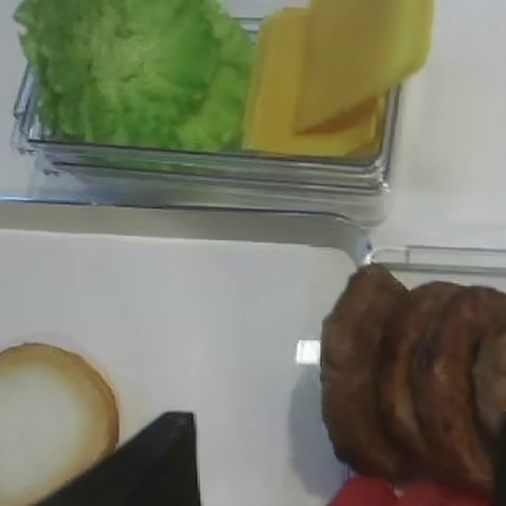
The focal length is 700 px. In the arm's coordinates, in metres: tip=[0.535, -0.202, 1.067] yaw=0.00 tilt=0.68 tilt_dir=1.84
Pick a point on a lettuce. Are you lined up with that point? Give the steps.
Lettuce: at (133, 72)
Going straight down, the gripper lands at: (437, 497)
Offset right in the picture ≈ -0.162 m
Offset up in the picture ≈ 0.232 m
Picture right, in the arm's axes = (cos(yaw), sin(yaw)) = (cos(0.00), sin(0.00)) = (1.000, 0.000)
Picture up, in the arm's axes = (-sin(yaw), cos(yaw)) = (0.000, 1.000)
Move = offset right × picture right + offset up × picture up = -0.162 × (1.000, 0.000) + 0.232 × (0.000, 1.000) = (-0.162, 0.232) m
Target = tip + move = (0.535, -0.202) + (-0.162, 0.232) = (0.373, 0.030) m
Length of the move = √((-0.162)² + 0.232²) = 0.283 m
Lined up (within 0.02 m)? 0.283 ≥ 0.02, so no
